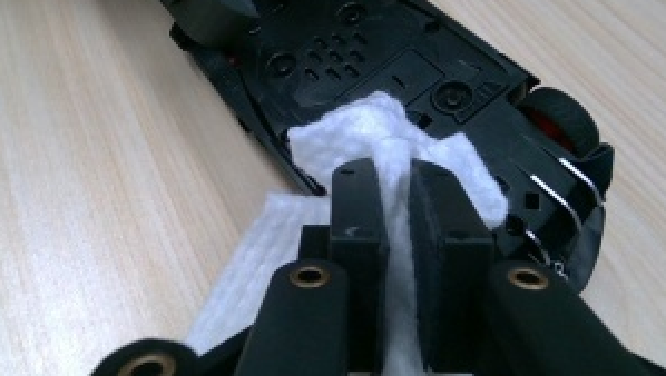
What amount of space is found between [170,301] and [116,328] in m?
0.014

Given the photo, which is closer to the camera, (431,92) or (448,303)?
(448,303)

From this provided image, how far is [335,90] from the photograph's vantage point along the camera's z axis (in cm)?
14.3

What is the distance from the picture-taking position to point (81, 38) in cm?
18.2

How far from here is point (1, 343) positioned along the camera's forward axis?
0.402 ft

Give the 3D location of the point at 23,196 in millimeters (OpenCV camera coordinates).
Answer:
(-92, 3, 144)

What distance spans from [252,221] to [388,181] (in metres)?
0.065

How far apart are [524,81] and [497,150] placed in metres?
0.021

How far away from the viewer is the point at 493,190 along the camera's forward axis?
9.4 centimetres

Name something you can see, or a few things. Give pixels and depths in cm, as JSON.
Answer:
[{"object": "crumpled white wipe", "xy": [370, 132], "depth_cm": 9.4}]

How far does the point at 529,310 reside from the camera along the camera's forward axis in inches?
2.41

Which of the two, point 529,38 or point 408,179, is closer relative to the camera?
point 408,179

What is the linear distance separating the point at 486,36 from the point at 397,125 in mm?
134

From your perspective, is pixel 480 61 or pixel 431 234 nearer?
pixel 431 234

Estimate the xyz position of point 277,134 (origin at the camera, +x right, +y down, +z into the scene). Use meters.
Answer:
(-0.016, -0.016, 0.144)

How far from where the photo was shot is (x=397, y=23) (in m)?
0.148

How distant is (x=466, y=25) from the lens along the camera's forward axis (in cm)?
21.1

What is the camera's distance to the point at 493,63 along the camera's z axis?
13.6cm
